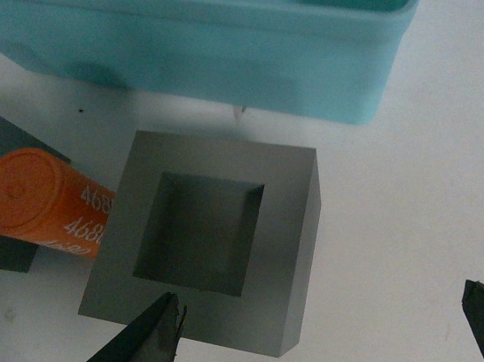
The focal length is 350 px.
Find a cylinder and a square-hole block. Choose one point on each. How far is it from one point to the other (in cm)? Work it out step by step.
Cylinder: pixel (47, 208), depth ≈ 16.9 cm
Square-hole block: pixel (291, 221), depth ≈ 15.3 cm
Gap in the image plane ≈ 11.7 cm
Depth gap = 16.9 - 15.3 = 1.6 cm
Straight-line distance = √(gap in the image plane² + depth gap²) = √(11.7² + 1.6²) = 11.8 cm
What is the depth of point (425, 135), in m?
0.24
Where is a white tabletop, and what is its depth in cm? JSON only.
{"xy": [419, 195], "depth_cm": 23.1}
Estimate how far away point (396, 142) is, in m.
0.24
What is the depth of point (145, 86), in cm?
26.9
